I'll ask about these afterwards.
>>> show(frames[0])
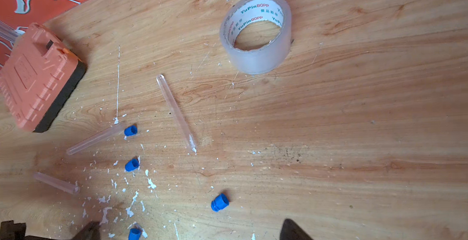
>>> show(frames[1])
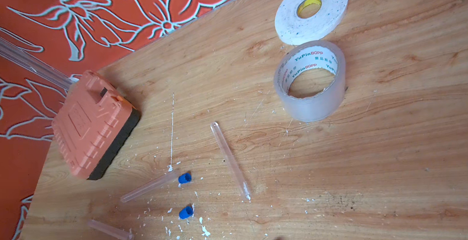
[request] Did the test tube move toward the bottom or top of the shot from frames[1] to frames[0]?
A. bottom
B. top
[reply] B
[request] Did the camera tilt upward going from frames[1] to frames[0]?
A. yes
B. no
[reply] B
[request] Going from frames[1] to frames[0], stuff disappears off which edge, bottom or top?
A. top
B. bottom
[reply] A
